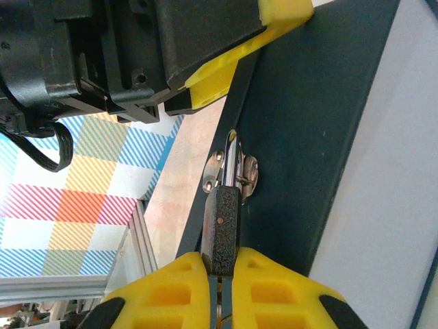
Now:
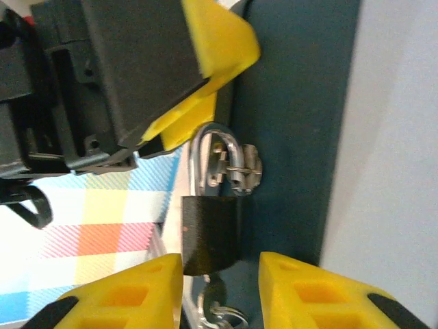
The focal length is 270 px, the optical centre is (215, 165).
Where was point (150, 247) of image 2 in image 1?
[131, 223]
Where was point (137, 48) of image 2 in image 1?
out of view
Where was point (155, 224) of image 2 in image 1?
[139, 201]
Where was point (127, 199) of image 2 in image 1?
[115, 172]
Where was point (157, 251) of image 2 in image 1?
[137, 229]
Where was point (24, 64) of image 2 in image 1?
out of view
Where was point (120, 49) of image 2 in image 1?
out of view
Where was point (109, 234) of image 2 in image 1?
[91, 203]
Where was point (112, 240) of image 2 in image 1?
[93, 211]
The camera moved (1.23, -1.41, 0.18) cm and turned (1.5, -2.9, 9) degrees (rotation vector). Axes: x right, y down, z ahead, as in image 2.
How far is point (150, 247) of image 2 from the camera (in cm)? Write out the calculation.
In image 1: (131, 223)
Lens distortion: small
Without the rotation = (131, 223) rotated by (-1.5, 2.9, -9) degrees = (156, 241)
Parallax in x = 156 - 150 = 6 px, too small to triangulate
Depth: about 66.3 cm
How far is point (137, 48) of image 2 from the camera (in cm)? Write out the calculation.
In image 1: out of view, so can't triangulate
Depth: about 9.2 cm
